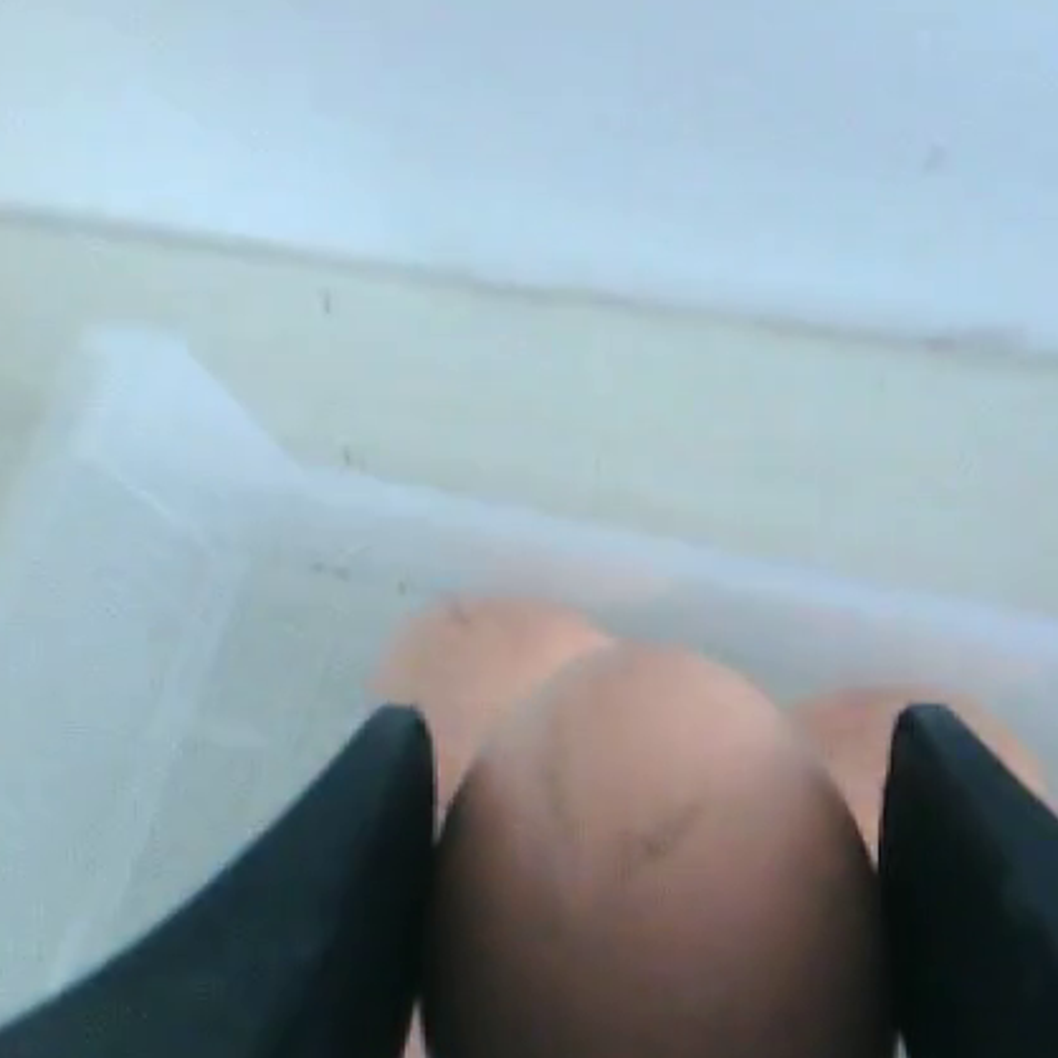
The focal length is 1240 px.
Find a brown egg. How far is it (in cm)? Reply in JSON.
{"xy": [659, 902], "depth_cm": 9.1}
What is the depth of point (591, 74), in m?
0.232
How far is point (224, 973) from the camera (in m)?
0.075
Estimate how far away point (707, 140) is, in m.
0.243
